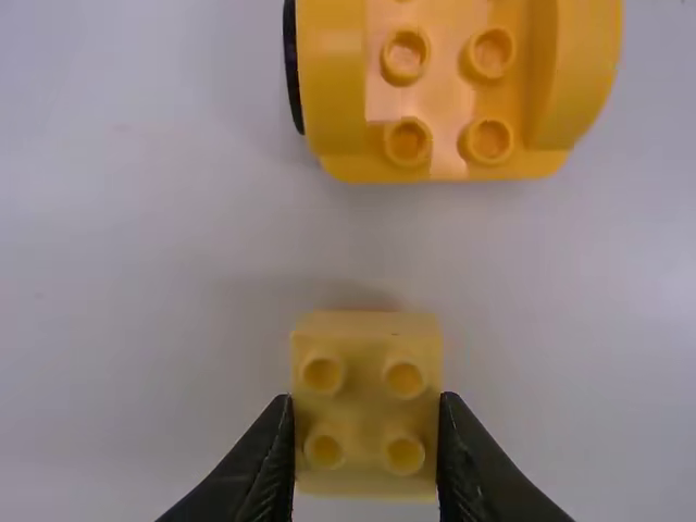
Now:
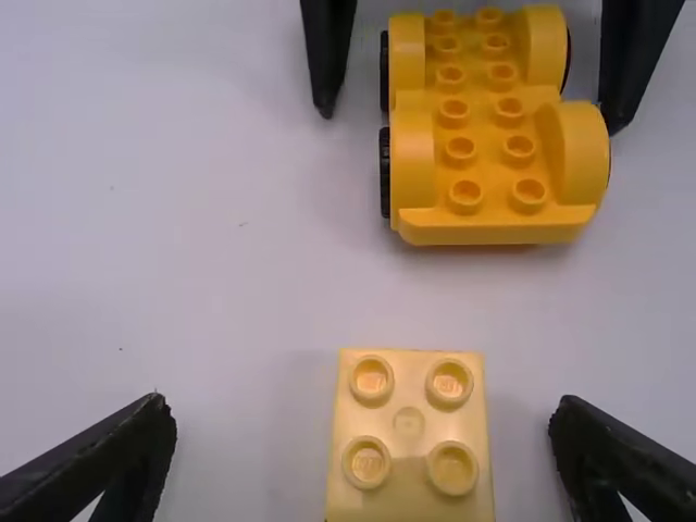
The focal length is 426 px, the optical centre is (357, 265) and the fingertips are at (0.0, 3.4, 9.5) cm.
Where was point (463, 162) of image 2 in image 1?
[408, 80]
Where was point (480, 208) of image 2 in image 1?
[422, 165]
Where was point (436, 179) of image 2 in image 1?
[367, 108]
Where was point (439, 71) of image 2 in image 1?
out of view
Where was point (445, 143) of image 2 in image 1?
[384, 37]
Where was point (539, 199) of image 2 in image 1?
[500, 156]
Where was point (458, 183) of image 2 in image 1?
[396, 128]
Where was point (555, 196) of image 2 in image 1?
[523, 141]
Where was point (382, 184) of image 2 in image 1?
[291, 97]
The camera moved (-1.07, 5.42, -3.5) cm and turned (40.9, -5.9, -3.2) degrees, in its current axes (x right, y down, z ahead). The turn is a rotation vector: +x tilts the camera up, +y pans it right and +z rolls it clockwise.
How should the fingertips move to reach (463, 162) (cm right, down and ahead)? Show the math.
Match in image 1: (408, 80)
Lens distortion: small
With the camera's turn undone = (408, 80) rotated by (-40.9, 5.9, 3.2) degrees = (454, 403)
Disparity in y = 403 - 162 = 241 px
Pixels from centre = 403 - 265 = 138 px
Depth = (focal length * move down - pixels from centre * move ahead) / disparity = (426 * 5.42 - 138 * (-3.5)) / 241 = (2308.92 - (-483)) / 241 = 2791.92 / 241 = 11.6 cm
Right of the camera = (x - centre x) * depth / focal length = (463 - 357) * 11.6 / 426 = 2.9 cm
Down from the camera = (y - centre y) * depth / focal length = (162 - 265) * 11.6 / 426 = -2.8 cm
From the fingertips = (right, down, depth) - fingertips = (2.9, -2.8, 11.6) - (0.0, 3.4, 9.5) = (2.9, -6.2, 2.1) cm
Between the fingers? no
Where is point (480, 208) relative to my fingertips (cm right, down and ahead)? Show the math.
Match in image 1: (422, 165)
Lens distortion: small
With the camera's turn undone = (422, 165) rotated by (-40.9, 5.9, 3.2) degrees = (476, 496)
Disparity in y = 496 - 208 = 288 px
Pixels from centre = 496 - 265 = 231 px
Depth = (focal length * move down - pixels from centre * move ahead) / disparity = (426 * 5.42 - 231 * (-3.5)) / 288 = (2308.92 - (-808.5)) / 288 = 3117.42 / 288 = 10.8 cm
Right of the camera = (x - centre x) * depth / focal length = (480 - 357) * 10.8 / 426 = 3.1 cm
Down from the camera = (y - centre y) * depth / focal length = (208 - 265) * 10.8 / 426 = -1.4 cm
From the fingertips = (right, down, depth) - fingertips = (3.1, -1.4, 10.8) - (0.0, 3.4, 9.5) = (3.1, -4.8, 1.3) cm
Between the fingers? no
